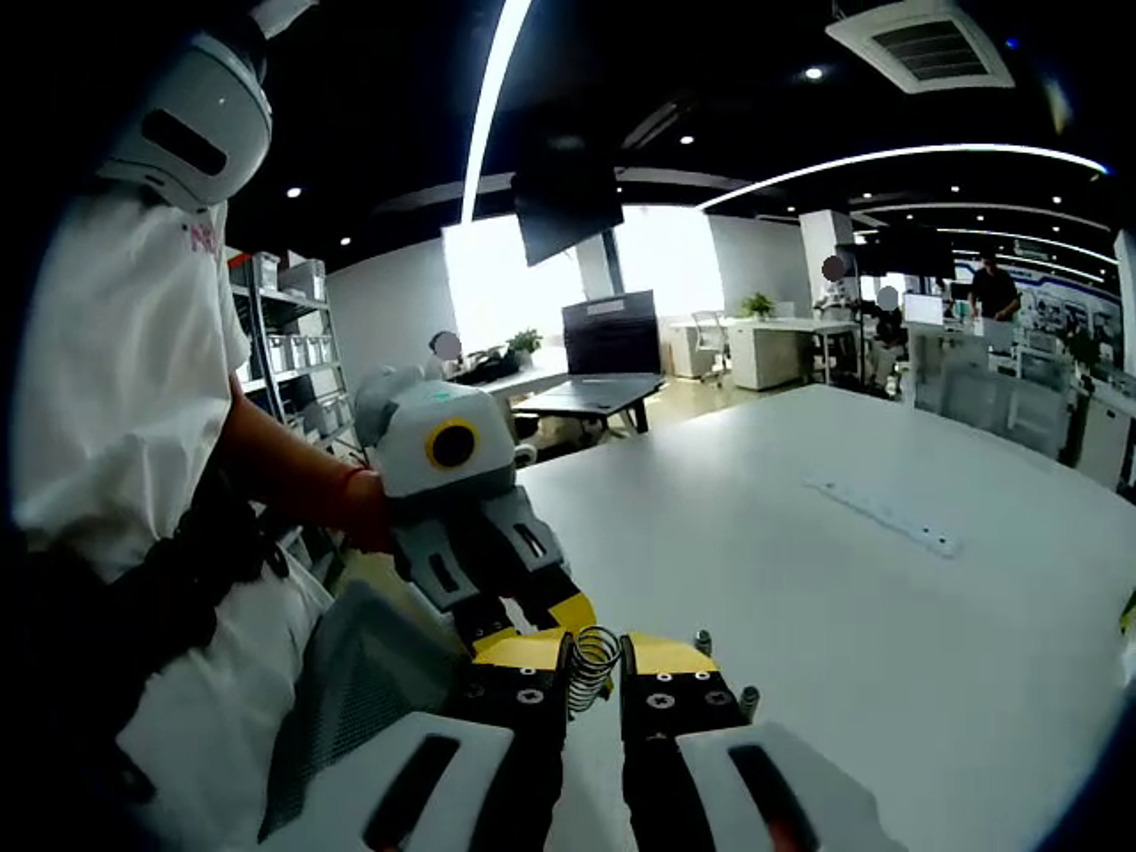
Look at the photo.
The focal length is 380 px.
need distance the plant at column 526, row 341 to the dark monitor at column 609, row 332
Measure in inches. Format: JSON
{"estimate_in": 93.1}
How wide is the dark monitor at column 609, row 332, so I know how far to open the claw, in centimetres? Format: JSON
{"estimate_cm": 20.9}
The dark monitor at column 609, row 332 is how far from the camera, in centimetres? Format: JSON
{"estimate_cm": 101.7}
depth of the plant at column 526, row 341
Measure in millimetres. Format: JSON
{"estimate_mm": 3211}
